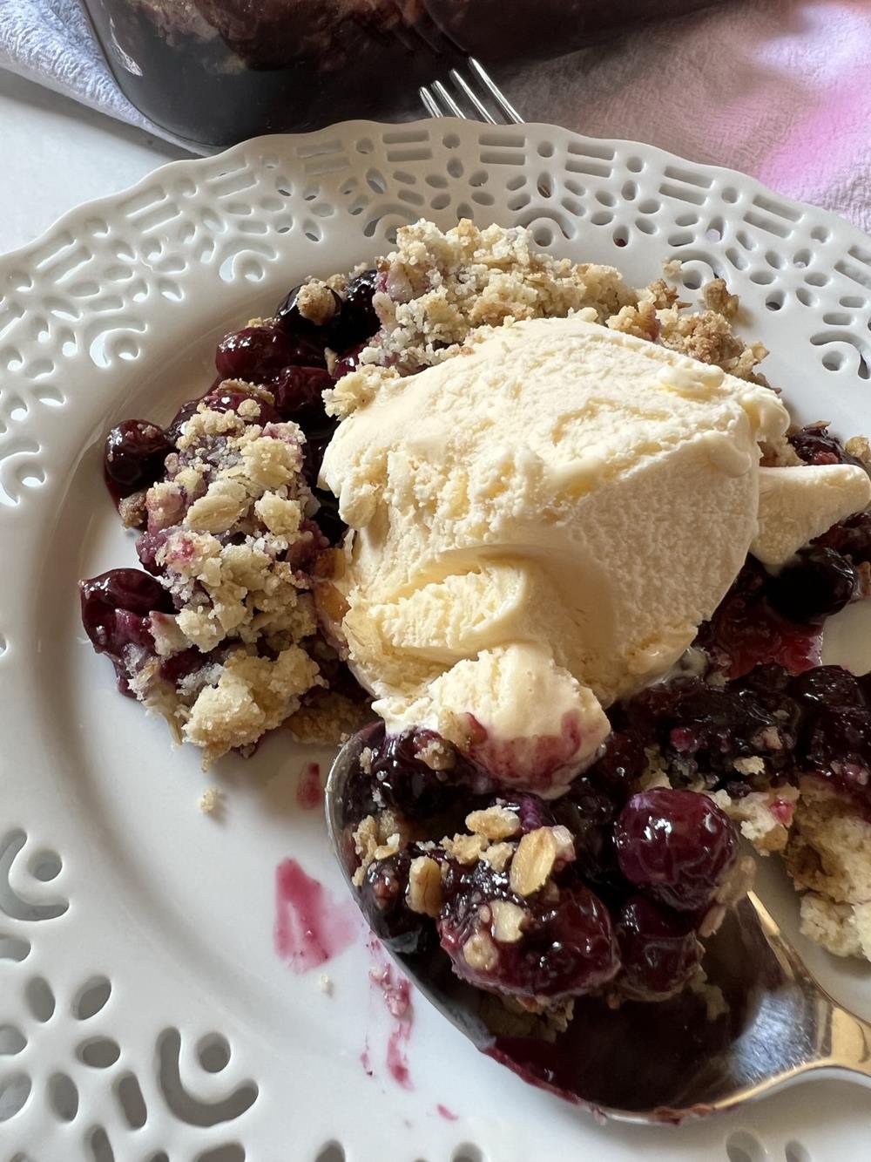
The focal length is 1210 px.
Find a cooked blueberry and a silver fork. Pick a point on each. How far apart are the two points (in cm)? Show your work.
Cooked blueberry: at (526, 937), depth ≈ 14.0 cm
Silver fork: at (472, 97), depth ≈ 24.6 cm
Difference in the image plane ≈ 14.0 cm
Depth difference = 24.6 − 14.0 = 10.6 cm
Total distance = √(difference in the image plane² + depth difference²) = √(14.0² + 10.6²) = 17.6 cm
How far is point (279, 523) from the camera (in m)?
0.172
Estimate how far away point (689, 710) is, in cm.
16.4
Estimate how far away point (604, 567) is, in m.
0.161
